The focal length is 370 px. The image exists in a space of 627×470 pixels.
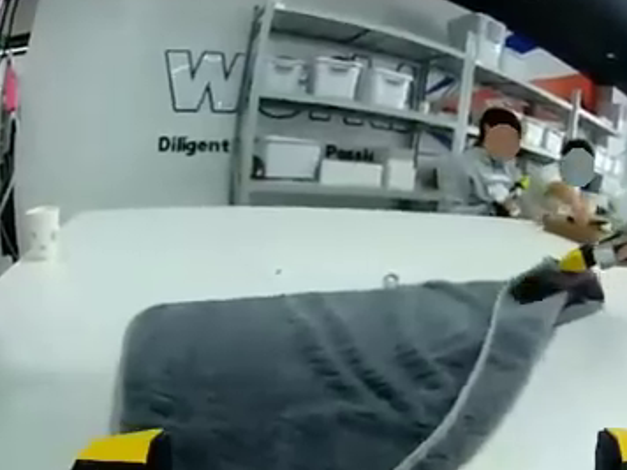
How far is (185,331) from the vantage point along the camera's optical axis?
1.166ft

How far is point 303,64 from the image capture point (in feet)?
7.419

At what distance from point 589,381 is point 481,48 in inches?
114.62

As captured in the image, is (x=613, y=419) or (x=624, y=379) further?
(x=624, y=379)

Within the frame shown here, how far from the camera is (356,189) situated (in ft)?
8.189

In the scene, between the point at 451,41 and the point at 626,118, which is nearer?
the point at 451,41

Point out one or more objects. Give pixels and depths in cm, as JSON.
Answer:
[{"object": "grey towel", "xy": [321, 396], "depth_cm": 27.1}]

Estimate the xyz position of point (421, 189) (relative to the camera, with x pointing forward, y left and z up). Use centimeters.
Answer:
(287.3, -85.1, 37.5)

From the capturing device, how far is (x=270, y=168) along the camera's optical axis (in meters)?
2.428

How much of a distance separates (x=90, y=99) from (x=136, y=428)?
8.722 ft

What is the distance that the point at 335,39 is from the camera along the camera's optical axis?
8.466 feet

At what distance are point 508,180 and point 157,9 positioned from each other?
100.73 inches

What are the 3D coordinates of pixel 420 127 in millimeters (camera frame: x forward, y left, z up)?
(3046, -888, 945)

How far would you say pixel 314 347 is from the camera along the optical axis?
348 mm

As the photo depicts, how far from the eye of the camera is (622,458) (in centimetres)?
5.7

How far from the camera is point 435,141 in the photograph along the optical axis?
3.142 meters

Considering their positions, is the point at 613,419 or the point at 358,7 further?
the point at 358,7

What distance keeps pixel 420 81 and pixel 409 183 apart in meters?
0.979
